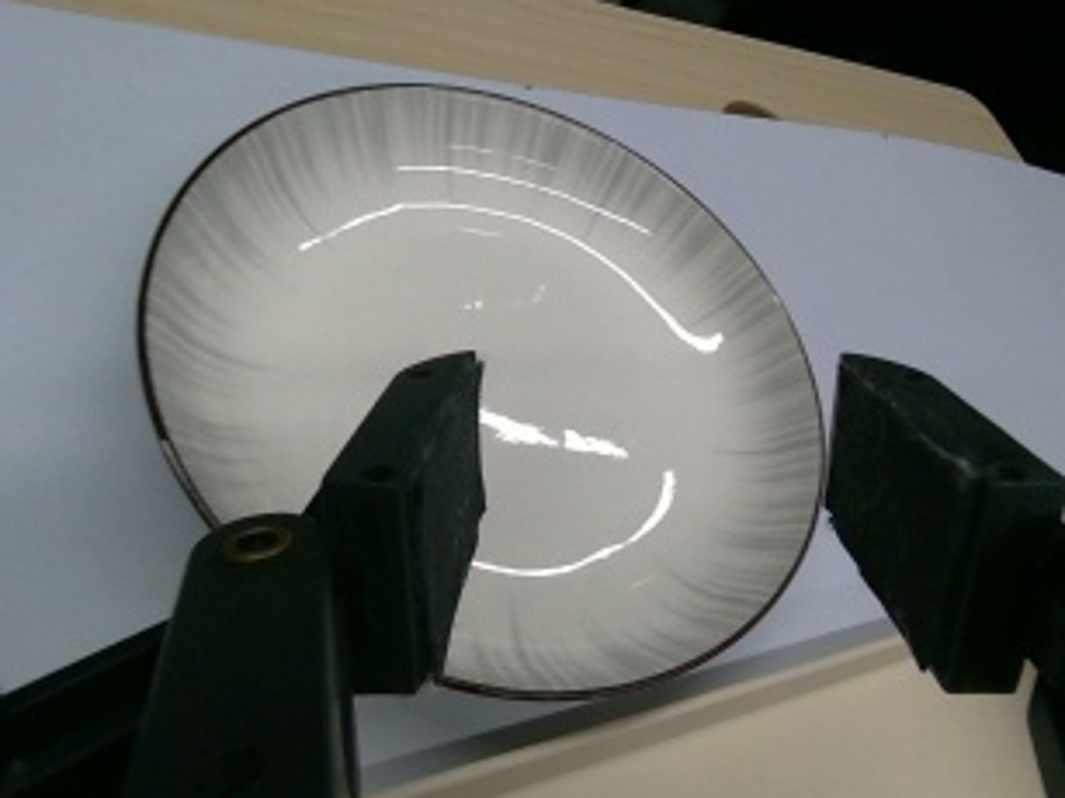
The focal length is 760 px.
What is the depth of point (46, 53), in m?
0.215
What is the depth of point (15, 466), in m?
0.162
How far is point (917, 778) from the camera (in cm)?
21.6
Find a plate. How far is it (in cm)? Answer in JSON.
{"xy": [414, 223], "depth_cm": 22.9}
